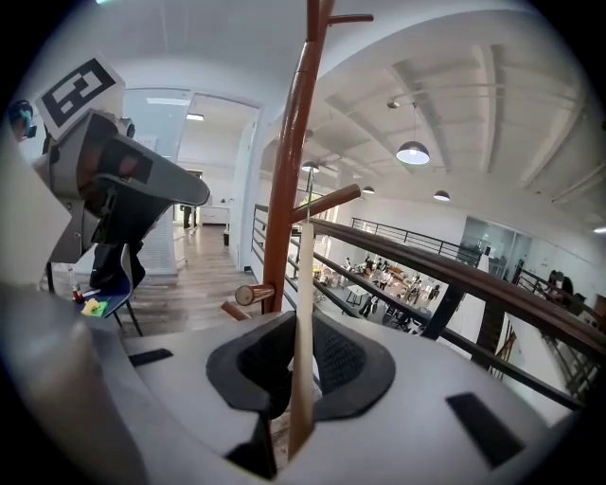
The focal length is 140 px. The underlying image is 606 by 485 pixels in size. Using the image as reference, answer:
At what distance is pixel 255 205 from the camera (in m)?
1.929

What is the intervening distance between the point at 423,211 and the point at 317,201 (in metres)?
6.149

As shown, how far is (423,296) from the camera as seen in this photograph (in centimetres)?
414.8

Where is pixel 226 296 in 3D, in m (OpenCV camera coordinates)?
(-0.874, 0.620, 1.426)

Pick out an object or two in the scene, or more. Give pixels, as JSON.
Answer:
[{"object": "clothes hanger", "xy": [304, 312]}]

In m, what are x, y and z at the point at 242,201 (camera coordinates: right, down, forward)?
(-0.853, -0.552, 1.837)

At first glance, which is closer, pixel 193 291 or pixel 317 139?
pixel 193 291

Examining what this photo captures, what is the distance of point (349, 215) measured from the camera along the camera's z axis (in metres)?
7.123

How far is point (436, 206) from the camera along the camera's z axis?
3931mm

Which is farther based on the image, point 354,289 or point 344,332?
point 354,289

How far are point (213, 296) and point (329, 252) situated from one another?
5928 mm

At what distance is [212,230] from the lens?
12.434 ft

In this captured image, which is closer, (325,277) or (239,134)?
(239,134)

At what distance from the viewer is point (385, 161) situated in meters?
4.349

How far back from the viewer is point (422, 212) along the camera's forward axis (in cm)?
438.8

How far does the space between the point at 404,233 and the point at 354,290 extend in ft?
10.045

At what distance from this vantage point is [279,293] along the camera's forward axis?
20.0 centimetres

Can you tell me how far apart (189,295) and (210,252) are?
4.286 feet
